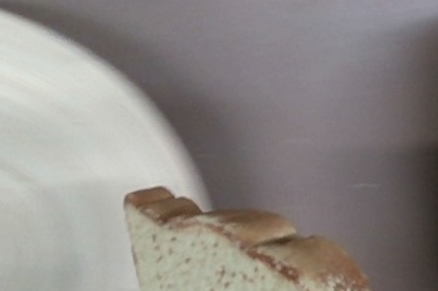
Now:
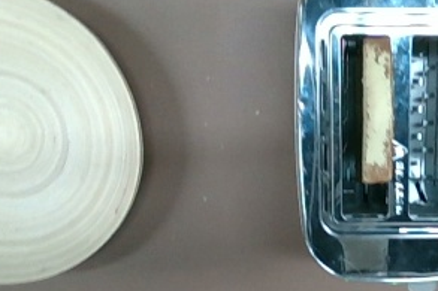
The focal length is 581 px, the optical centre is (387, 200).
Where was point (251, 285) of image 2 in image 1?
out of view
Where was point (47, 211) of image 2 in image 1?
out of view
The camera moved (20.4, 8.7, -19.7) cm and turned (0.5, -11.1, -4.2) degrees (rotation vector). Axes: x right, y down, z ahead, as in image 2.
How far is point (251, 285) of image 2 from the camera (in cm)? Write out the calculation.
Same point in image 1: out of view, so can't triangulate
Estimated depth: about 64.5 cm
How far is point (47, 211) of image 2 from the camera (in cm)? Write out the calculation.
Same point in image 1: out of view, so can't triangulate
Estimated depth: about 60.8 cm
